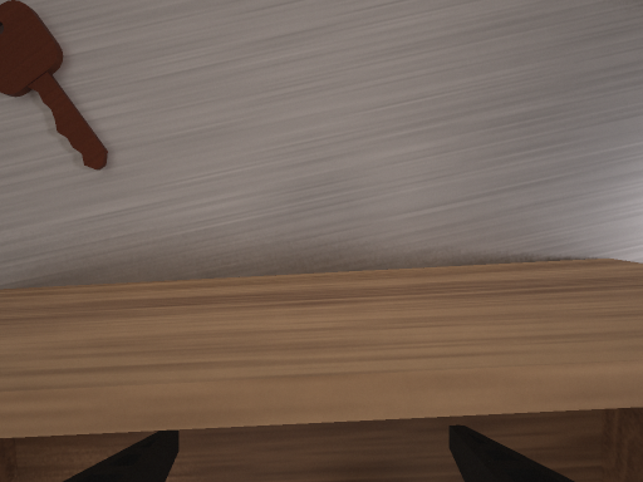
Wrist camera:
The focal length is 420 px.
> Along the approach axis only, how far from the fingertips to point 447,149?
1.0 cm.
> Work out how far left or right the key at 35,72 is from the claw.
7.8 cm left.
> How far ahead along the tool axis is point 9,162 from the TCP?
1.2 cm.
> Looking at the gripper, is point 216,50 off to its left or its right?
Left.
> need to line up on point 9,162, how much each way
8.9 cm left and 7.7 cm up.
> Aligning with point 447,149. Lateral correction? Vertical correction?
3.9 cm right and 8.0 cm up.
